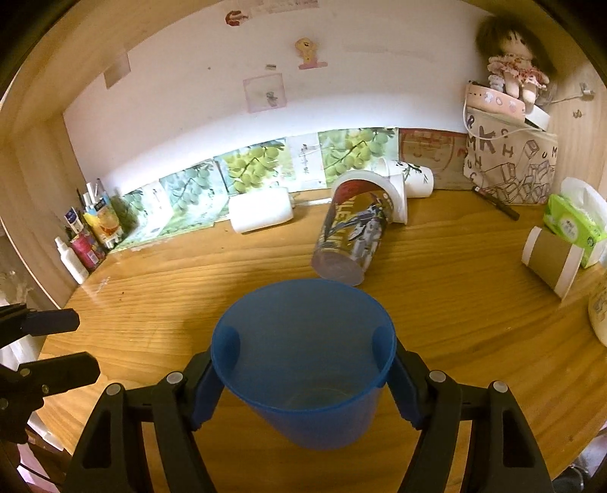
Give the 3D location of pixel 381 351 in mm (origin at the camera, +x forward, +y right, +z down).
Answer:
(93, 32, 36)

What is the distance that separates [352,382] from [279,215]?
26.8cm

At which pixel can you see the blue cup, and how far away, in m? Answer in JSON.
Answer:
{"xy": [304, 364], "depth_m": 0.117}

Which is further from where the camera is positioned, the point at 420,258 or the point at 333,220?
the point at 420,258

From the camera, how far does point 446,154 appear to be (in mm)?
393

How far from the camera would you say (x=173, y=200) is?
1.556 ft

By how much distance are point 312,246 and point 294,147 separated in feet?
0.76

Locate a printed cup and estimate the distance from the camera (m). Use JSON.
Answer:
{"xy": [351, 235], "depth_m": 0.211}

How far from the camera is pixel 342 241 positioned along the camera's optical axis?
0.684 ft

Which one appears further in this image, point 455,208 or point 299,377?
point 455,208

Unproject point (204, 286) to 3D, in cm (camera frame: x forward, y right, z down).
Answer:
(28.3, -13.3, 2.4)

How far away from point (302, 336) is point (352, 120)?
1.338ft

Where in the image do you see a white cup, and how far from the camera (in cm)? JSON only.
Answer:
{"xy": [262, 214], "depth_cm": 33.0}

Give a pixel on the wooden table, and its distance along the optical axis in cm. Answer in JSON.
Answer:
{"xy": [455, 303], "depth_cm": 20.1}

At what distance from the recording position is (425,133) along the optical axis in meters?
0.37

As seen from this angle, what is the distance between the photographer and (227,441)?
143 millimetres

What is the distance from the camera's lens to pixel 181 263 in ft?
1.09

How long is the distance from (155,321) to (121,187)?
435mm

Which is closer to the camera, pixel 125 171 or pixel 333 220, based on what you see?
pixel 333 220

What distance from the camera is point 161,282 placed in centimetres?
30.8

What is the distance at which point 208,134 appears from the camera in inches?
14.89
